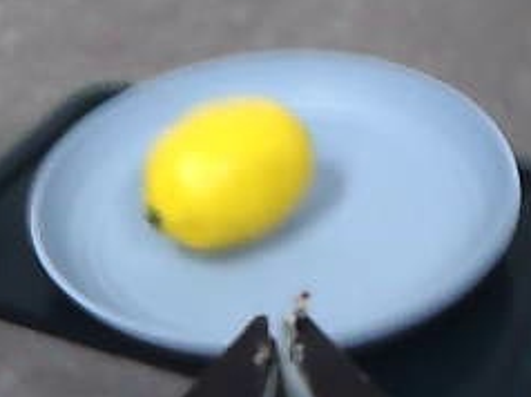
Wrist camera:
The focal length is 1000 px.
Would a 20 centimetres slot accommodate the lemon at pixel (x=230, y=168) widthwise? (Y/N)
Y
Next: the light blue plate at pixel (x=404, y=219) or the black tray at pixel (x=469, y=373), which is closer to the camera?
The closer one is the black tray.
